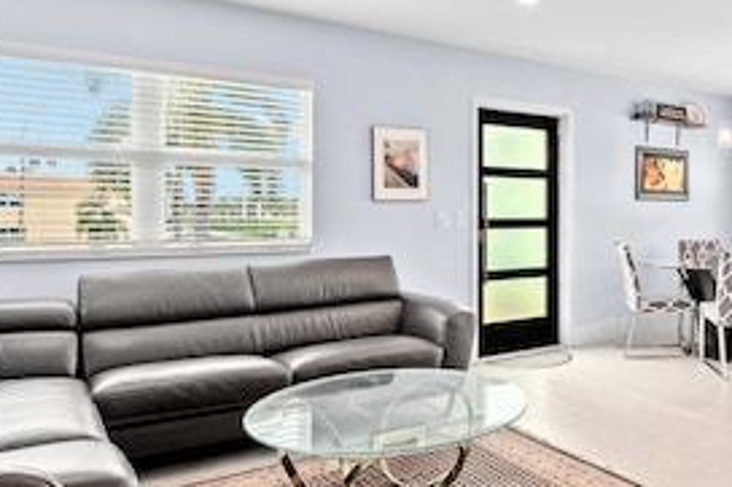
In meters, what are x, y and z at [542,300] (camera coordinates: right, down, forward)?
(1.58, 0.50, 6.00)

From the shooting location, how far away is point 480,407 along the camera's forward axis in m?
2.85

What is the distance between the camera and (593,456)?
3229 millimetres

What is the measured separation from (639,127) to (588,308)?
1822 millimetres

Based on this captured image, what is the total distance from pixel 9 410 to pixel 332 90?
2.66 metres

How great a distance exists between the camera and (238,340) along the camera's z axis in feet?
13.5

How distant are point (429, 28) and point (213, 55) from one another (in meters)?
1.37

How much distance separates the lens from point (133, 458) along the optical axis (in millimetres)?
3576

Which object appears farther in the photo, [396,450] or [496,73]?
[496,73]

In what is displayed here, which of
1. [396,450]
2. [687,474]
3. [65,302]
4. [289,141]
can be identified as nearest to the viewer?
[396,450]

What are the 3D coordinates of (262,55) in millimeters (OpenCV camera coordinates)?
(-581, -1193, 4645)

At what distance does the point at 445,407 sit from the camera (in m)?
2.93

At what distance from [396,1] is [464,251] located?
2.00 metres

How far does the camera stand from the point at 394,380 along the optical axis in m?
3.34

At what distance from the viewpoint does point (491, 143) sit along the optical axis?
5640mm

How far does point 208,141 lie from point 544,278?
3019 millimetres

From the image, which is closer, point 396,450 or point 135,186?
point 396,450

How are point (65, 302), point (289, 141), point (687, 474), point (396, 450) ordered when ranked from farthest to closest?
point (289, 141), point (65, 302), point (687, 474), point (396, 450)

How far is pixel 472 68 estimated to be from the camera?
5.34 m

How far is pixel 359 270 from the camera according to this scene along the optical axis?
462 centimetres

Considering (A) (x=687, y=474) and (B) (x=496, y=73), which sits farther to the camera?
(B) (x=496, y=73)

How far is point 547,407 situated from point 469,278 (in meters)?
1.52

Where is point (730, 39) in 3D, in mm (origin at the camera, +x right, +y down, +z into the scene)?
(2633, -1496, 4489)
